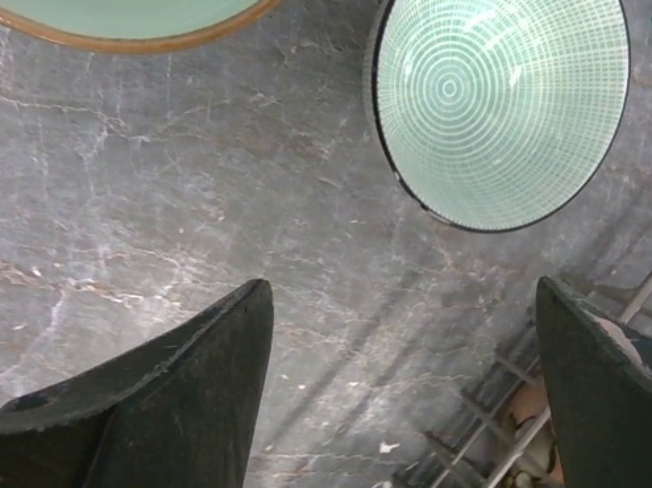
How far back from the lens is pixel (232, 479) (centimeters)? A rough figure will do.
12
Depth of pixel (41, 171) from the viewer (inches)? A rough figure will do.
8
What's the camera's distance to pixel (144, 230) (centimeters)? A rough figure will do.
23
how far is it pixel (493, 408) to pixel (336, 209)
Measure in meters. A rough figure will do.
0.15
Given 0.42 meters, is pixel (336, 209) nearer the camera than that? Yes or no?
yes
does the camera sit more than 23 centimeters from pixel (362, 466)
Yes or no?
yes
